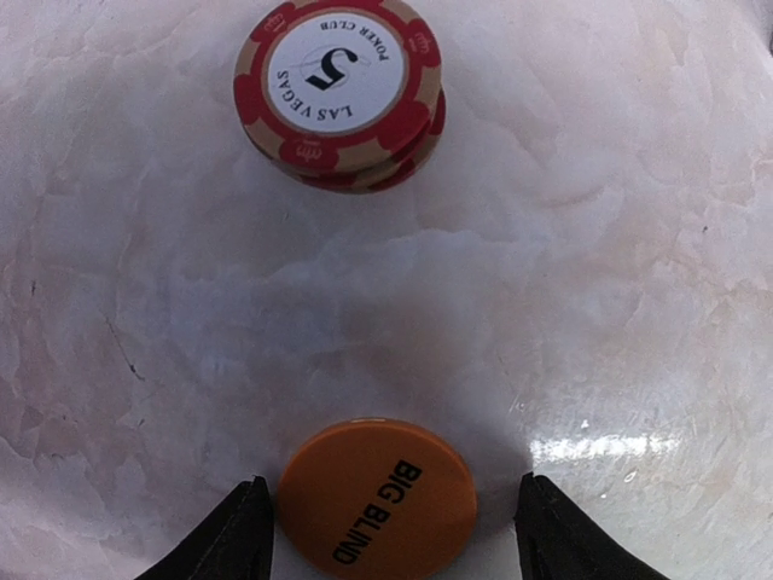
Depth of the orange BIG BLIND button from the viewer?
92 mm
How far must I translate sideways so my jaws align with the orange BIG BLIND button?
left 4 mm
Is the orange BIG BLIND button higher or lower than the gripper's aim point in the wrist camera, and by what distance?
up 2 mm
